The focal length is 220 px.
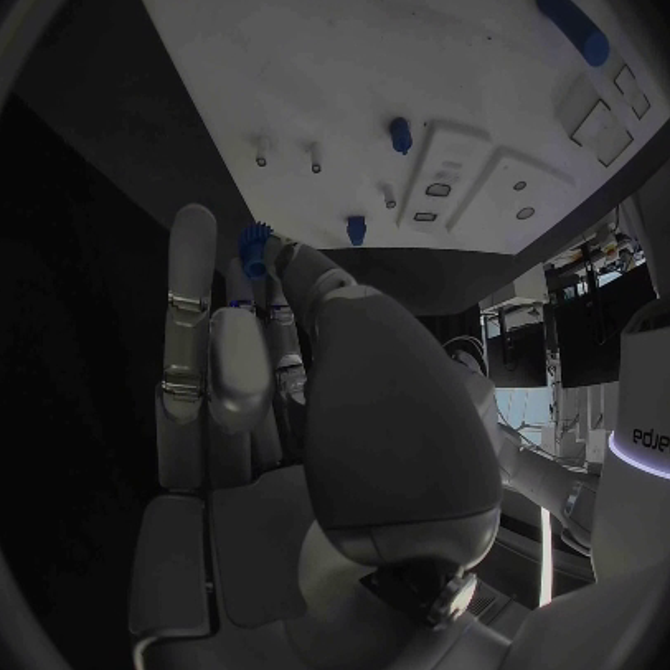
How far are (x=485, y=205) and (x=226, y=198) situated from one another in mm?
265

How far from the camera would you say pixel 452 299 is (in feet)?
1.655

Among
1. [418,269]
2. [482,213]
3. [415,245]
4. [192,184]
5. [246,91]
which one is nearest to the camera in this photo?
[246,91]

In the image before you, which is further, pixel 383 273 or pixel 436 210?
pixel 383 273

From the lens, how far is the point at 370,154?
153 mm

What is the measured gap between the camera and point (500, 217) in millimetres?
199

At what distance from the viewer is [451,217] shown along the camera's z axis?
216 mm

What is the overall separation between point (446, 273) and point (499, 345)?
142.2 centimetres

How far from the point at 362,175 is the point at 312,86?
0.082 metres

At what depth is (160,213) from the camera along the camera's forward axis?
18.1 cm

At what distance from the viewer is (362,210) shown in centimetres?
21.9

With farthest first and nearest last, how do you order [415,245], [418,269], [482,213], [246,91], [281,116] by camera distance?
[418,269], [415,245], [482,213], [281,116], [246,91]

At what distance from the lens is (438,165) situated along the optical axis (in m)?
0.150

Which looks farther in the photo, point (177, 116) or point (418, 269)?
point (418, 269)

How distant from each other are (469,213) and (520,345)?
1.490 meters

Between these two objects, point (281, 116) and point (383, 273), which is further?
point (383, 273)

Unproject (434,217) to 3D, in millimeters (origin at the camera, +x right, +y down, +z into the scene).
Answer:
(108, -100, 211)

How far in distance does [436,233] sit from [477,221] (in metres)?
0.053

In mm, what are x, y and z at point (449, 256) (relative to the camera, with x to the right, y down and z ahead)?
(179, -96, 312)

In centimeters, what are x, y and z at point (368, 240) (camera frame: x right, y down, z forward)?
(4.4, -9.6, 27.1)

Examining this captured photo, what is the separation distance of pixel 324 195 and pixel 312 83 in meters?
0.097

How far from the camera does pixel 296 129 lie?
12.9 cm

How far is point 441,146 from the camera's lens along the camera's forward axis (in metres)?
0.133
